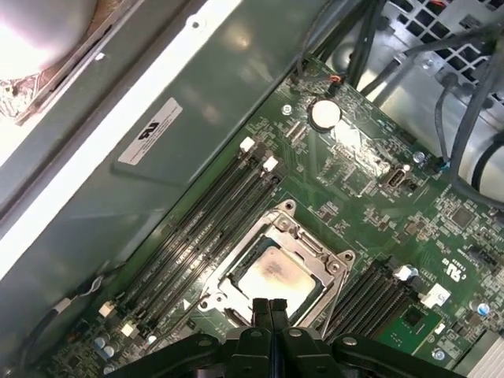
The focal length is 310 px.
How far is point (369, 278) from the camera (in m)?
0.218
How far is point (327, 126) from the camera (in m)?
0.220
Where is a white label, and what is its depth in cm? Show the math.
Position in the image: (151, 133)
Opposite edges: (125, 163), (177, 102)
Size in pixels = √((177 - 125)² + (163 - 102)²) = 80 px
Physical size ≈ 3.0 cm
Depth = focal length × physical size / size in pixels = 310 × 3.0 / 80 = 11.6 cm
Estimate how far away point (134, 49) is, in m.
0.078
